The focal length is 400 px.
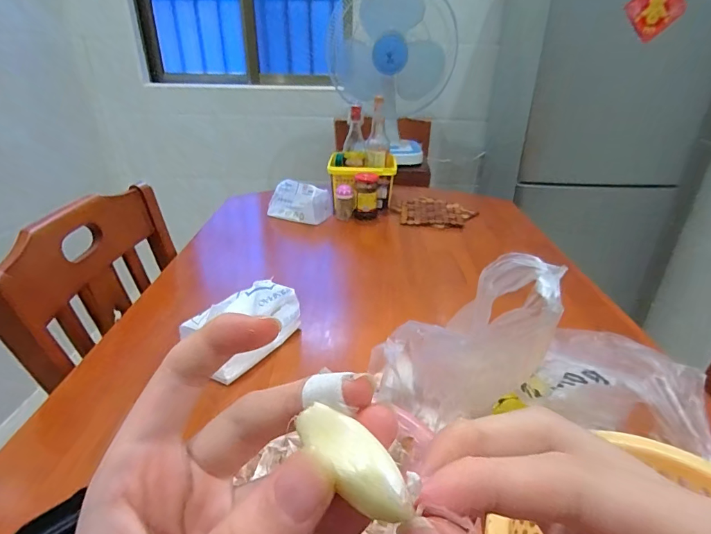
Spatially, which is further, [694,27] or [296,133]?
[296,133]

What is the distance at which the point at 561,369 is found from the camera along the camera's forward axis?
0.419 metres

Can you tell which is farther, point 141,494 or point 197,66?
point 197,66

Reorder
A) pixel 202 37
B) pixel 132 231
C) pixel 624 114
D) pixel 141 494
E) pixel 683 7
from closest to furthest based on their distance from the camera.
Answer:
pixel 141 494 → pixel 132 231 → pixel 683 7 → pixel 624 114 → pixel 202 37

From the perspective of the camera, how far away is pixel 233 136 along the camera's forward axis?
83.34 inches

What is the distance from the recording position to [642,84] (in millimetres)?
1369

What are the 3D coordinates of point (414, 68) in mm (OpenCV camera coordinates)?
(209, -700, 1426)

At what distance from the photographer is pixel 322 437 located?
96 millimetres

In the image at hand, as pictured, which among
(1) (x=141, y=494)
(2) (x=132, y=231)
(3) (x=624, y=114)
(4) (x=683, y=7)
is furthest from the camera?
(3) (x=624, y=114)

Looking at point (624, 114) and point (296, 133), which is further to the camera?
point (296, 133)

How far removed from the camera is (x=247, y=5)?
1.819 metres

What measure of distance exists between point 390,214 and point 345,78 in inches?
44.45

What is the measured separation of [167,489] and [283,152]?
215.6 centimetres

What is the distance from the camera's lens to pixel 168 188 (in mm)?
2116

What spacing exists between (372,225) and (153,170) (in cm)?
151.9

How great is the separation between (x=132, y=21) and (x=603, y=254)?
2.320 metres

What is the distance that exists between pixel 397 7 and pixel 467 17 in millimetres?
634

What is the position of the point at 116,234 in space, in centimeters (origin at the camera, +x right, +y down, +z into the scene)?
(-46.8, -6.4, 79.0)

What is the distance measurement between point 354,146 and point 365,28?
42.6cm

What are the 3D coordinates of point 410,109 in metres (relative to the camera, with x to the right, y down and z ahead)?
(0.213, -0.607, 1.563)

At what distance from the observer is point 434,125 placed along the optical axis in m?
2.051

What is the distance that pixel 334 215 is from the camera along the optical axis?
1144mm

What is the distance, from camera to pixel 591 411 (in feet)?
1.326
